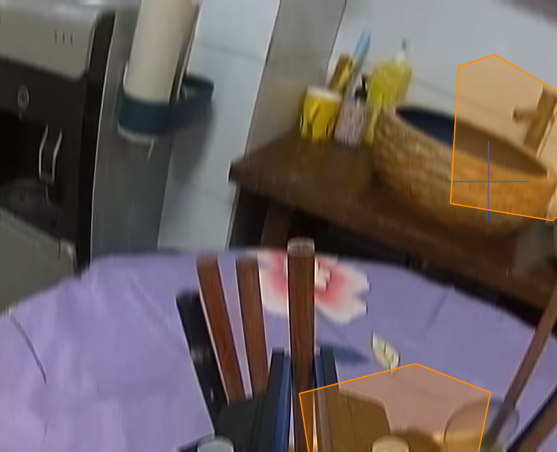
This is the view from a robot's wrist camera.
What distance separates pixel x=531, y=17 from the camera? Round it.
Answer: 90 cm
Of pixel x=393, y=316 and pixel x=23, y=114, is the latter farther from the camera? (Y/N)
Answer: Y
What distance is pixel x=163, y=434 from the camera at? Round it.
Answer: 32 cm
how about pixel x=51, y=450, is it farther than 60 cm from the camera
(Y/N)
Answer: N
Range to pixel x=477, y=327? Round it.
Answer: 54 cm
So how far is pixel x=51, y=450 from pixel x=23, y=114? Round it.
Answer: 61 cm
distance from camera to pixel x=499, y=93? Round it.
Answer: 101 cm
